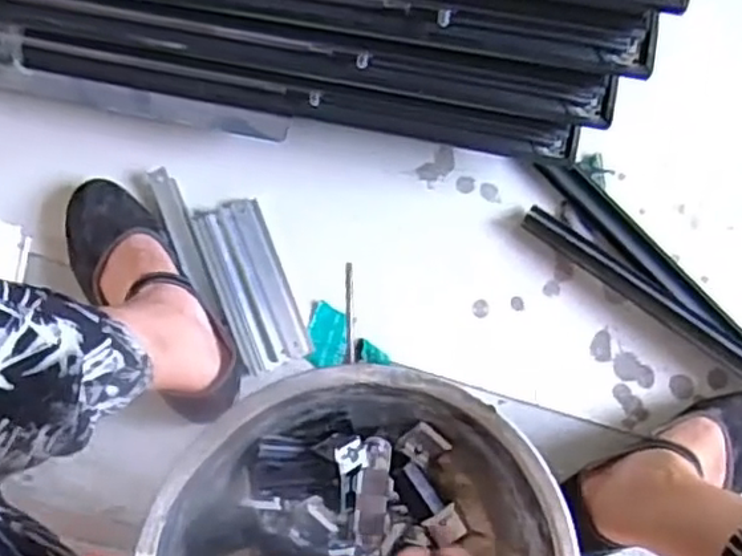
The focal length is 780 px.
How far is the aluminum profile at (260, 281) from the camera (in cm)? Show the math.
Opposite edges: (220, 203), (281, 365)
Actual size ~ 16.8 cm
Size in pixels = sqrt((281 - 220)**2 + (365 - 203)**2) = 173 px
Depth = focal length * actual size / size in pixels = 780 * 16.8 / 173 = 75.7 cm
